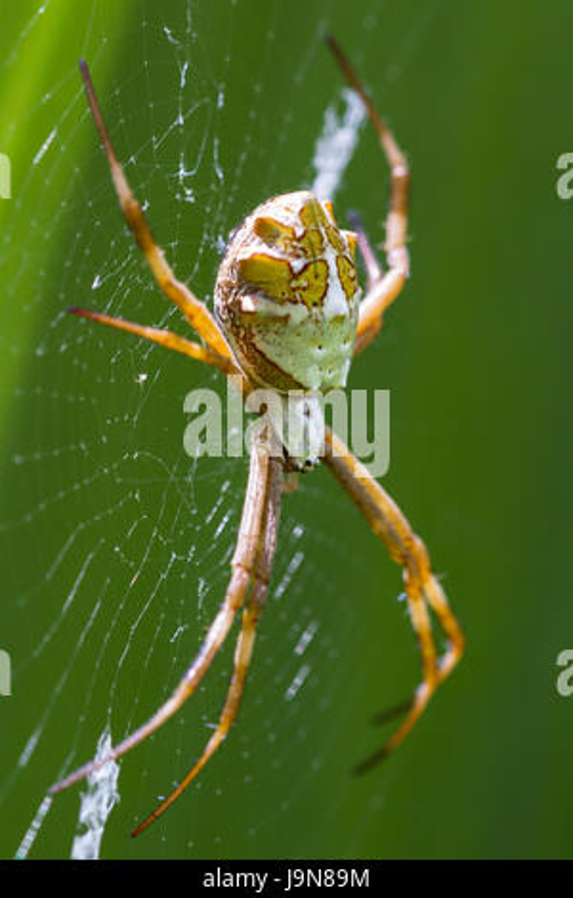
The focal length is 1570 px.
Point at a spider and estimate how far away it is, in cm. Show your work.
Pixel: (291, 352)
Edges: (331, 42), (360, 770)
Apparent span = √((360 − 331)² + (770 − 42)²) = 729 px
True span ≈ 4.4 cm
Distance = focal length × true span ÷ apparent span = 1570 × 4.4 ÷ 729 = 9.5 cm
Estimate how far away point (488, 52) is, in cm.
13.1
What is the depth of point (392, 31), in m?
0.13
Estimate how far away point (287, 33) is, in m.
0.12
